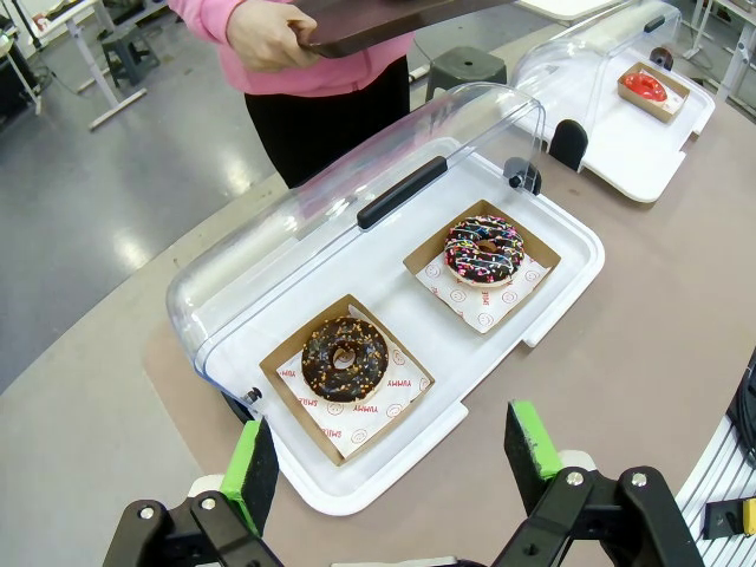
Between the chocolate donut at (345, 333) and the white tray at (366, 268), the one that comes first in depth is the chocolate donut.
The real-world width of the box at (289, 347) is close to 0.135 m.
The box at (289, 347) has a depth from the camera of 0.462 m.
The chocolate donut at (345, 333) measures 0.090 m across.
